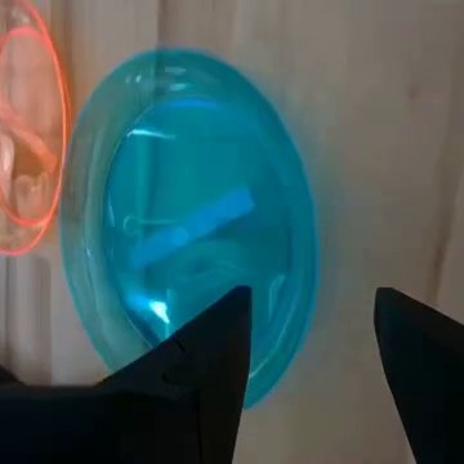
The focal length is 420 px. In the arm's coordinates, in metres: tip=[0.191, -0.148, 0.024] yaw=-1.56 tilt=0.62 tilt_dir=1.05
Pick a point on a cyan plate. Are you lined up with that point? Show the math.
Cyan plate: pixel (188, 219)
Spot straight below the gripper: (378, 283)
Offset right in the picture ≈ -0.090 m
Offset up in the picture ≈ 0.022 m
Picture right, in the arm's axes = (cos(yaw), sin(yaw)) = (cos(-1.56), sin(-1.56)) = (0.011, -1.000)
Picture up, in the arm's axes = (-sin(yaw), cos(yaw)) = (1.000, 0.011)
Move = offset right · picture right + offset up · picture up = -0.090 · (0.011, -1.000) + 0.022 · (1.000, 0.011) = (0.021, 0.090) m
Target = tip + move = (0.191, -0.148) + (0.021, 0.090) = (0.212, -0.058) m
Length of the move = √(0.021² + 0.090²) = 0.092 m
Lined up (within 0.02 m)? 0.092 ≥ 0.02, so no
